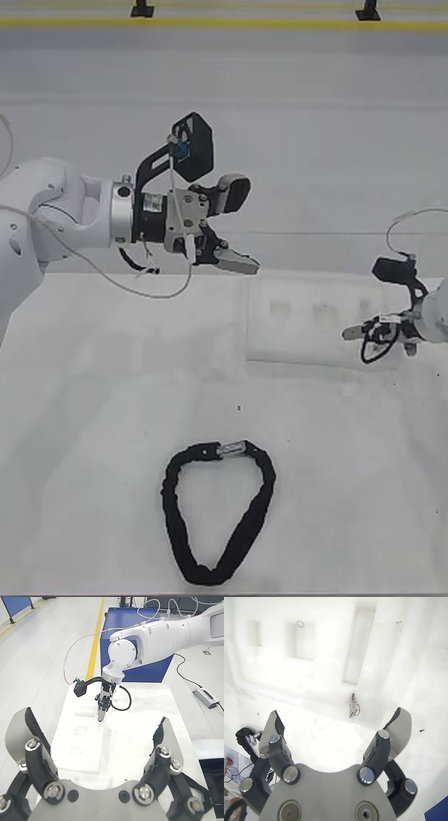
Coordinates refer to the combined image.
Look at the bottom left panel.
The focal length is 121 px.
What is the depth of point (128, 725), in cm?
56.1
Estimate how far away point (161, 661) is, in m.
0.677
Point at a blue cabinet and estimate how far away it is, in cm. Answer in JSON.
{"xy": [150, 670], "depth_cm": 72.9}
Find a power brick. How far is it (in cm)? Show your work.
Position in the image: (207, 697)
Edges: (197, 688), (216, 707)
Apparent size = sqrt((216 - 197)^2 + (707 - 688)^2) = 27 px
Actual size: about 29.1 cm
Depth = focal length * actual size / apparent size = 121 * 29.1 / 27 = 130.4 cm
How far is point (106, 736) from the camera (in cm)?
53.4
